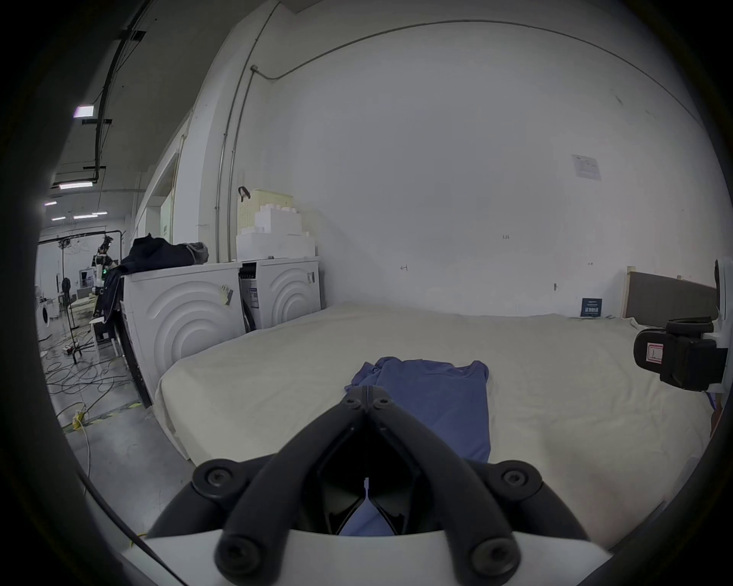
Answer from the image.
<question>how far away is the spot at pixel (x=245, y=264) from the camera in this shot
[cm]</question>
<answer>It's 102.3 centimeters away.</answer>
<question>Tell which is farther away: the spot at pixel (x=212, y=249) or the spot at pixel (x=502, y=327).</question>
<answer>The spot at pixel (x=212, y=249) is further.</answer>
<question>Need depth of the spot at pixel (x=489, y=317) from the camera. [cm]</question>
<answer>Estimated at 105.8 centimeters.</answer>
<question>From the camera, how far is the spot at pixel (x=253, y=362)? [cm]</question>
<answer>Somewhere near 62.0 centimeters.</answer>
